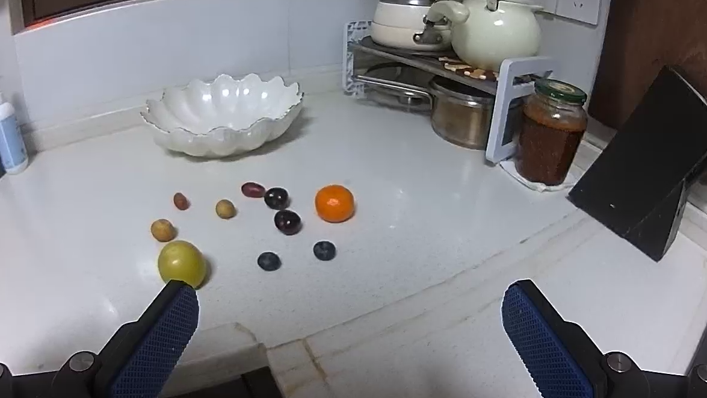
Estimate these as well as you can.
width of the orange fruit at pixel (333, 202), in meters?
0.045 m
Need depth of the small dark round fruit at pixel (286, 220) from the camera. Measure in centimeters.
39.3 cm
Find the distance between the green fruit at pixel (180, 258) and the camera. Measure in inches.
12.0 in
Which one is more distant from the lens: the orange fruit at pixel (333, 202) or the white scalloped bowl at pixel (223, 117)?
the white scalloped bowl
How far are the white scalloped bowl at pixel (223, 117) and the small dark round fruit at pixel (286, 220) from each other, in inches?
14.3 in
